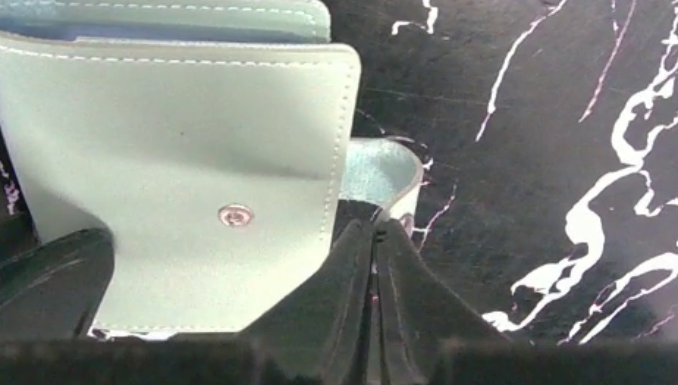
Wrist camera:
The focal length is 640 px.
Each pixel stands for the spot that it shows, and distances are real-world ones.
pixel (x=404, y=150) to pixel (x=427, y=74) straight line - 2.5 cm
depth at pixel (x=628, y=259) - 22.4 cm
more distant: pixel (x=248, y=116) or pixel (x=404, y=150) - Pixel (x=404, y=150)
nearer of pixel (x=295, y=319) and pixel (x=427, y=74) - Pixel (x=295, y=319)
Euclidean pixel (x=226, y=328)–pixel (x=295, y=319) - 12.1 cm
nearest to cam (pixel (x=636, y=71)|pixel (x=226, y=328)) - Pixel (x=636, y=71)
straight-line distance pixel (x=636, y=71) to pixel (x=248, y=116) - 10.3 cm
